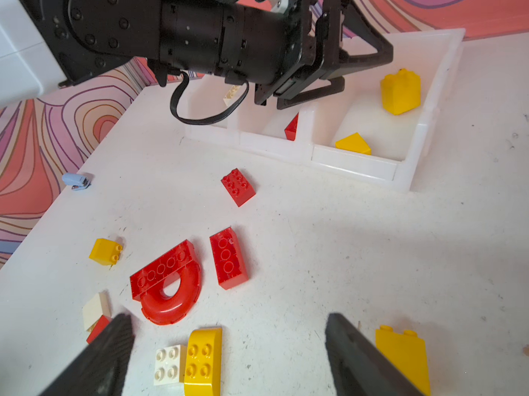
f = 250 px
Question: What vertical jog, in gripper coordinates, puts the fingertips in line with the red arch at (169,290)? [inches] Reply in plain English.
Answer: For the arm to point straight at the red arch at (169,290), its up/down shift in the end effector's frame is 7.5 in down.

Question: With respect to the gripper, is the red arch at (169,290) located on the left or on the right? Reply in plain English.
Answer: The side of the gripper that the red arch at (169,290) is on is the left.

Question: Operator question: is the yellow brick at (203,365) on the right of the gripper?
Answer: no

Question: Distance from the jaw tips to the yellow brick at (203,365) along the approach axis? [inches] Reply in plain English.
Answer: Measured along the approach axis, the fingertips are short of the yellow brick at (203,365) by 3.5 in.

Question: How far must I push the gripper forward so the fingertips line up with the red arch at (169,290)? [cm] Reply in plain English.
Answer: The approach depth from the fingertips to the red arch at (169,290) is about 18.8 cm.

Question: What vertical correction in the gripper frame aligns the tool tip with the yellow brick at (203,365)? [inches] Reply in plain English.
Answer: In the tool frame, the vertical correction needed to align with the yellow brick at (203,365) is 7.1 in down.

